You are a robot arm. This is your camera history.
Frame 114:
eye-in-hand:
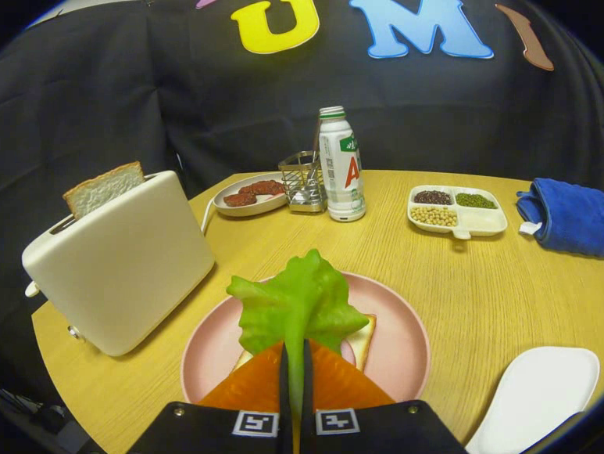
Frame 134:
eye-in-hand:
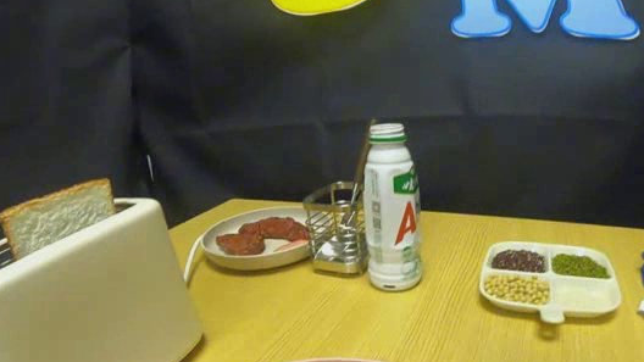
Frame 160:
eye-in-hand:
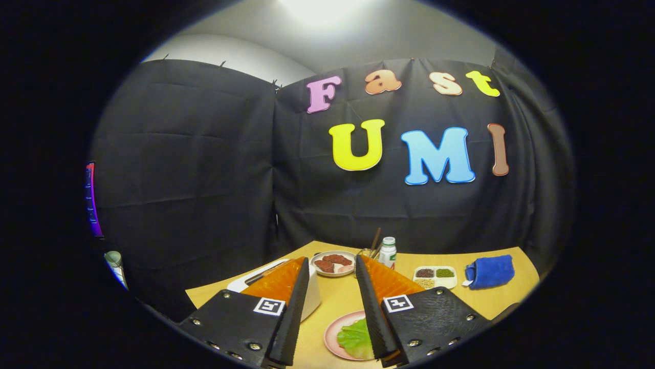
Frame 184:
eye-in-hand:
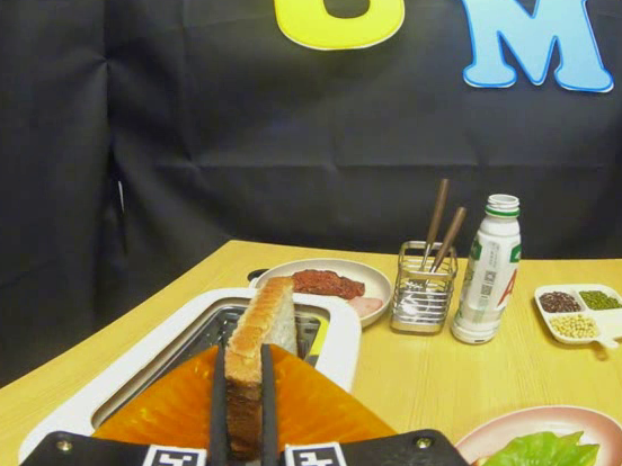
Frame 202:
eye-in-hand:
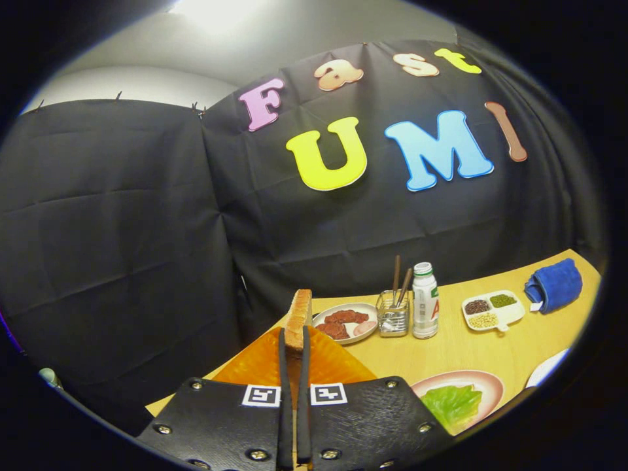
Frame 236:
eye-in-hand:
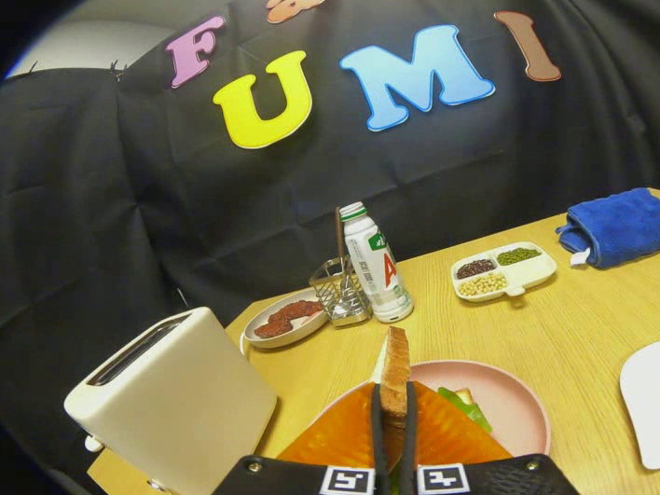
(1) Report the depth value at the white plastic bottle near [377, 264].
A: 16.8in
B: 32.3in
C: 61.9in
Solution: A: 16.8in
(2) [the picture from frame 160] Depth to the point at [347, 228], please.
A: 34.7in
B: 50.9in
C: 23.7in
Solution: A: 34.7in
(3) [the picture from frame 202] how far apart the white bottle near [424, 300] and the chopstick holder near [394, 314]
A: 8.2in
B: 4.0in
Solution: B: 4.0in
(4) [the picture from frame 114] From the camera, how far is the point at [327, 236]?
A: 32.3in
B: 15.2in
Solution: B: 15.2in
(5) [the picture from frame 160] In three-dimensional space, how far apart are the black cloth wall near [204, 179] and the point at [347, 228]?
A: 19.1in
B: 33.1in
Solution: B: 33.1in
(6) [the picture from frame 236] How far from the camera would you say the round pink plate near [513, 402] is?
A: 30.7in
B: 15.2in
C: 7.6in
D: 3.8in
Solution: C: 7.6in
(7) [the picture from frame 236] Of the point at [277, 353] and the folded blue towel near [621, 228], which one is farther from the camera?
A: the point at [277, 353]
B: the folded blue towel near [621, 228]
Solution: A: the point at [277, 353]
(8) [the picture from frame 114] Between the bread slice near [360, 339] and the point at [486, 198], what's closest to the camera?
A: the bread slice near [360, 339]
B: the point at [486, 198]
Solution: A: the bread slice near [360, 339]
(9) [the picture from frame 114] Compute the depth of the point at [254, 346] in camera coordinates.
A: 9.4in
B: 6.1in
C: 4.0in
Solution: B: 6.1in
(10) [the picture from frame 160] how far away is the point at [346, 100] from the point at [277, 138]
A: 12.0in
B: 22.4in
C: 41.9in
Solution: B: 22.4in
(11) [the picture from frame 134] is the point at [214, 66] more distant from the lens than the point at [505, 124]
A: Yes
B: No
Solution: A: Yes
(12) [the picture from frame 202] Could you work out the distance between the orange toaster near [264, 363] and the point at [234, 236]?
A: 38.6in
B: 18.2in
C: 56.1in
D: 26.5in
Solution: A: 38.6in
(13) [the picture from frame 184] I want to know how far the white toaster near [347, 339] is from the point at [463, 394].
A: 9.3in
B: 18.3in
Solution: A: 9.3in
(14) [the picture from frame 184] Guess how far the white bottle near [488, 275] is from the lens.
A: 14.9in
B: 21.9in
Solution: A: 14.9in
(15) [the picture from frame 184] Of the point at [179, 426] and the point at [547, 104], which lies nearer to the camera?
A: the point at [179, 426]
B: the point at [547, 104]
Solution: A: the point at [179, 426]
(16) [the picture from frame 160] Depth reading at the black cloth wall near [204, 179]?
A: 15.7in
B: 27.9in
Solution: B: 27.9in
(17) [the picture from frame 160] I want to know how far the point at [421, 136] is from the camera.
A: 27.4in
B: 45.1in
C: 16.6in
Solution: A: 27.4in
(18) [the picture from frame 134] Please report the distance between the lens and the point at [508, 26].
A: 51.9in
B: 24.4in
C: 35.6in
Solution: B: 24.4in
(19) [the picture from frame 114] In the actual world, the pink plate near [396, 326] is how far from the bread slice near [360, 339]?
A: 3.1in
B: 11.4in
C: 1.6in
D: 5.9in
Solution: C: 1.6in
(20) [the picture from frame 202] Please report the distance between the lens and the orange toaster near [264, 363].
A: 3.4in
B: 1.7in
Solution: A: 3.4in
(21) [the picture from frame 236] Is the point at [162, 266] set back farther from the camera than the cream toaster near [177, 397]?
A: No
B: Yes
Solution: B: Yes
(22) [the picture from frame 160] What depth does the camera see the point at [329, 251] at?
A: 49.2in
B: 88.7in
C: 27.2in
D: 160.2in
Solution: C: 27.2in
